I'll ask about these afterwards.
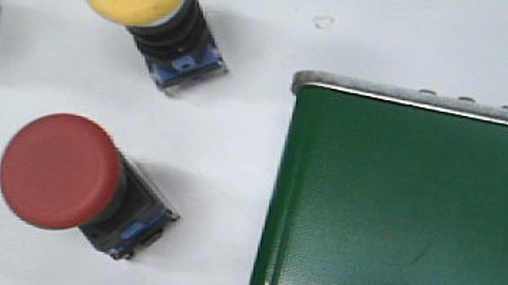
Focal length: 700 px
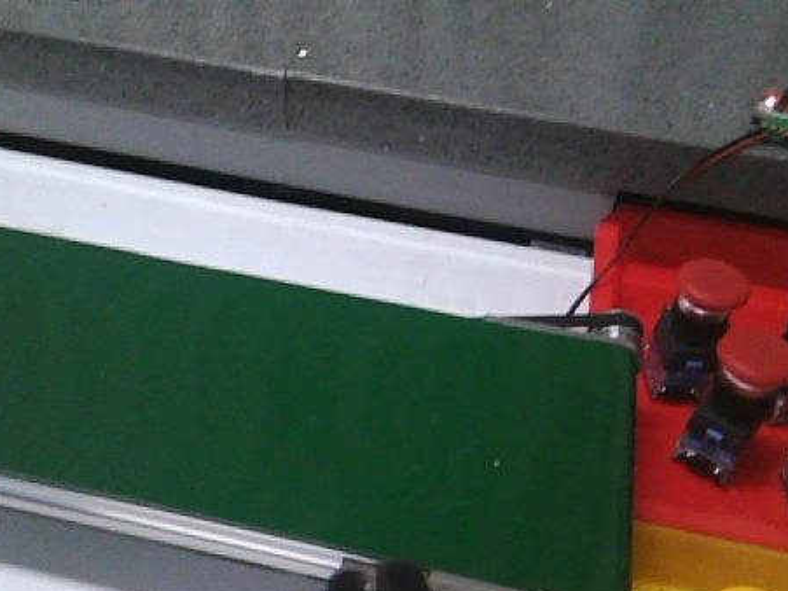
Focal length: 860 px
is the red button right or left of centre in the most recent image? right
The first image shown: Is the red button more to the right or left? left
